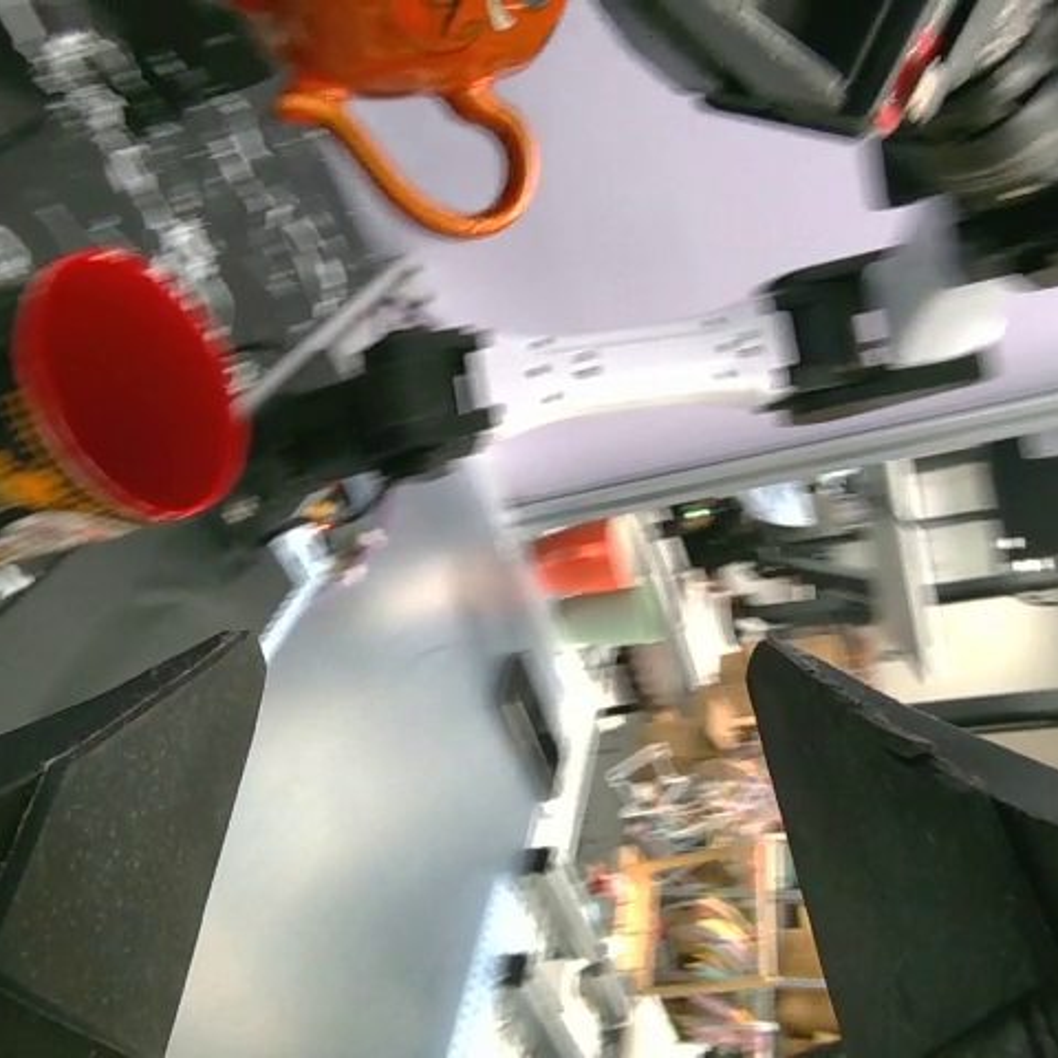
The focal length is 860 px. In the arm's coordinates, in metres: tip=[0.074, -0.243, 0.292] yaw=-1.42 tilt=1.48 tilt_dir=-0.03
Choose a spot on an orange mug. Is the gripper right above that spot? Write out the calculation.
Orange mug: pixel (375, 49)
Going straight down, the gripper lands: left of the picture
Gap right in the picture ≈ -0.055 m (as if seen from straight overhead; perspective puts the point's pixel right of the landing spot)
Gap up in the picture ≈ 0.092 m
Picture right, in the arm's axes = (cos(yaw), sin(yaw)) = (cos(-1.42), sin(-1.42)) = (0.150, -0.989)
Picture up, in the arm's axes = (-sin(yaw), cos(yaw)) = (0.989, 0.150)
Move = gap right * picture right + gap up * picture up = -0.055 * (0.150, -0.989) + 0.092 * (0.989, 0.150) = (0.083, 0.068) m
New position = tip + move = (0.074, -0.243) + (0.083, 0.068) = (0.157, -0.175) m
Length of the move = sqrt(0.083^2 + 0.068^2) = 0.107 m
Lined up (within 0.02 m)? 0.107 >= 0.02, so no
